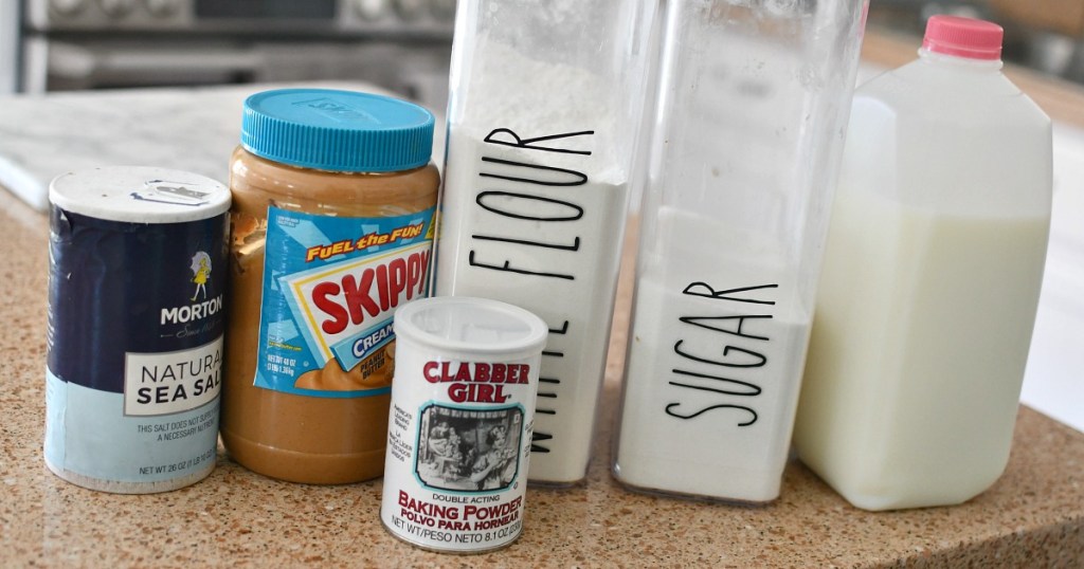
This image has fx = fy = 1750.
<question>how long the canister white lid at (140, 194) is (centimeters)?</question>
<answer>8.2</answer>
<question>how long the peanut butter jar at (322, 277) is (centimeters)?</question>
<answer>18.2</answer>
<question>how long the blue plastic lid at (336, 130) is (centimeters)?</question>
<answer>8.8</answer>
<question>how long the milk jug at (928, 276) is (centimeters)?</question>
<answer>24.1</answer>
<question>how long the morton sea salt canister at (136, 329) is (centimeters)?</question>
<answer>14.6</answer>
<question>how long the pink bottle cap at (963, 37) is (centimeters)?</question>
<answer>3.6</answer>
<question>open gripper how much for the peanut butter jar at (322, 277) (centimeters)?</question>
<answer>9.2</answer>
